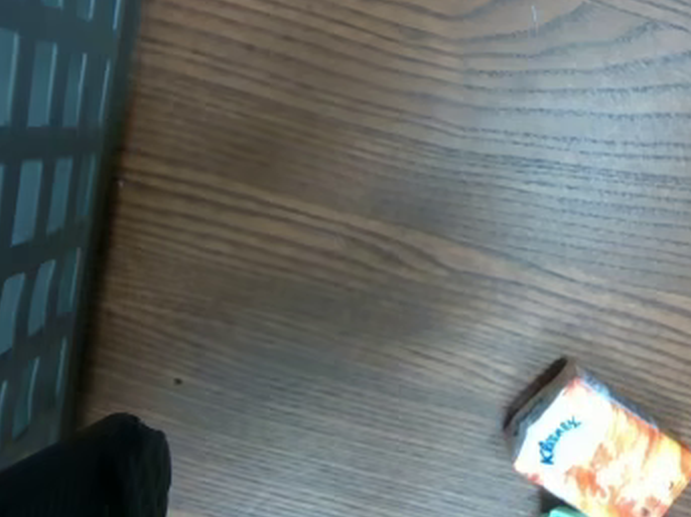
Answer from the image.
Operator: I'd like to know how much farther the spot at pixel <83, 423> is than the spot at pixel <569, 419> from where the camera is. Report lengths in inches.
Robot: My estimate is 2.2 inches.
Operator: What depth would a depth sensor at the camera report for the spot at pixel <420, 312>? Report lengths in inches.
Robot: About 12.2 inches from the camera.
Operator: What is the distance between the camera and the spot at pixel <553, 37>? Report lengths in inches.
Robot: Its depth is about 11.1 inches.
